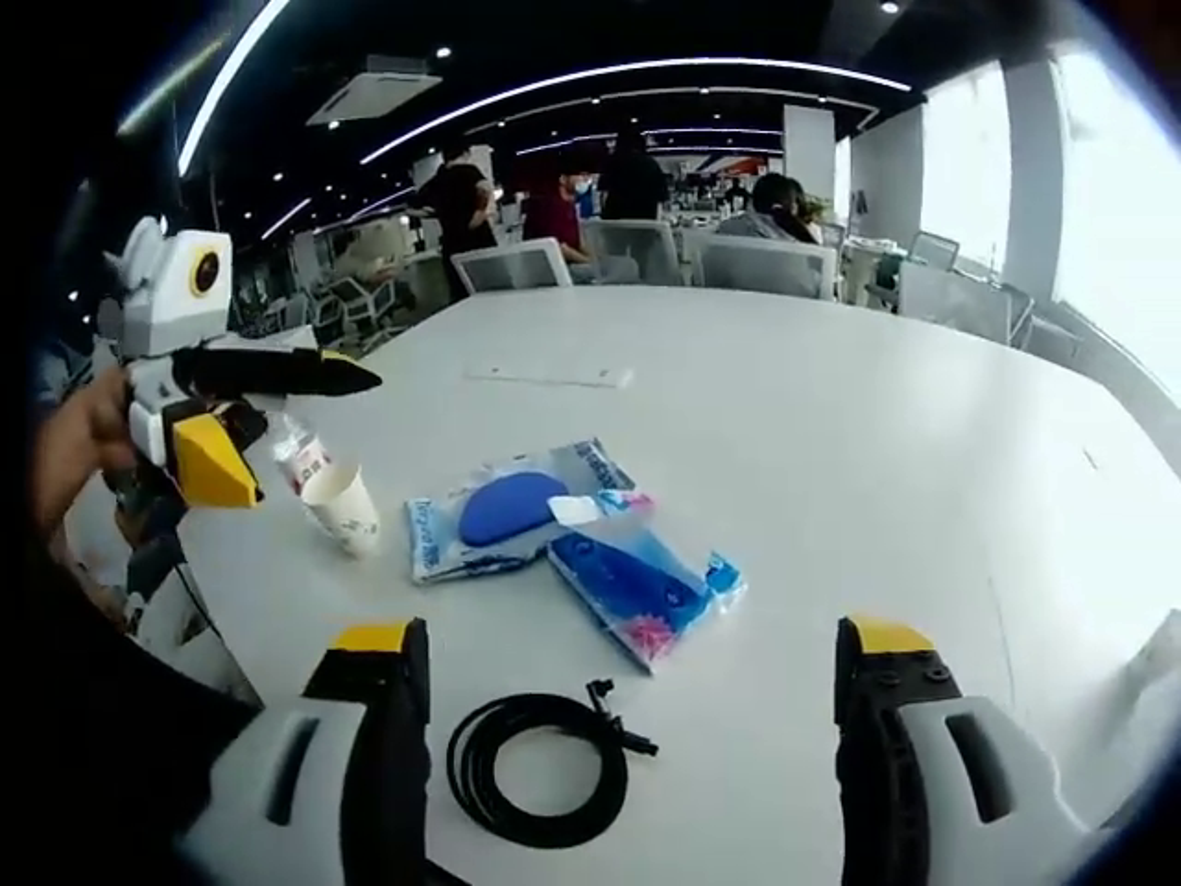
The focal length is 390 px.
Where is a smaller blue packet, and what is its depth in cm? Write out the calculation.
Position in the image: (641, 582)
Endpoints: (584, 496), (693, 624)
Size in the image = √((693 - 584)² + (624 - 496)²) = 168 px
Actual size ≈ 12.4 cm
Distance = focal length × actual size / size in the image = 390 × 12.4 / 168 = 28.8 cm
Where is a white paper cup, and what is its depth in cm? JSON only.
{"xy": [342, 502], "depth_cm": 30.2}
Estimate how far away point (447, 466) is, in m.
0.461
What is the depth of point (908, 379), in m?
0.585
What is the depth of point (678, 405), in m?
0.534
